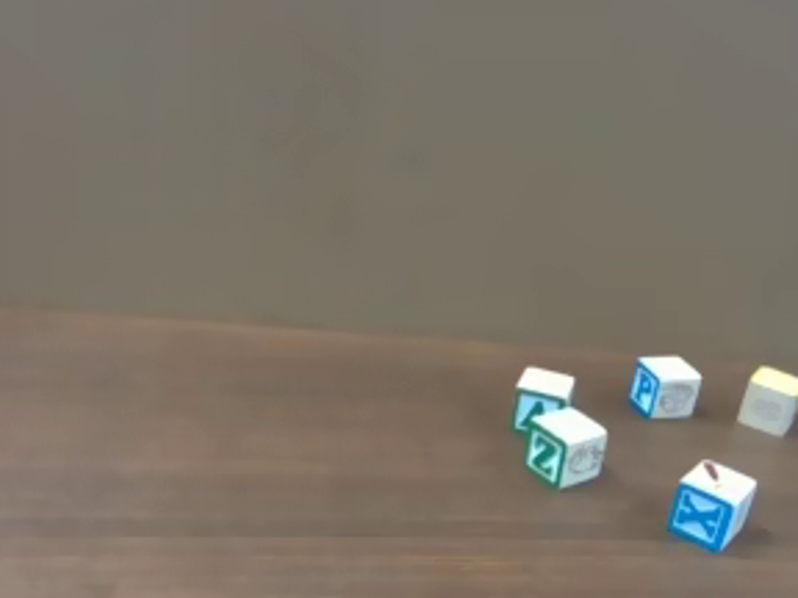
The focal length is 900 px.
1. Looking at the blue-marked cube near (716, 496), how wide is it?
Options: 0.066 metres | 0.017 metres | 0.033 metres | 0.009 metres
0.033 metres
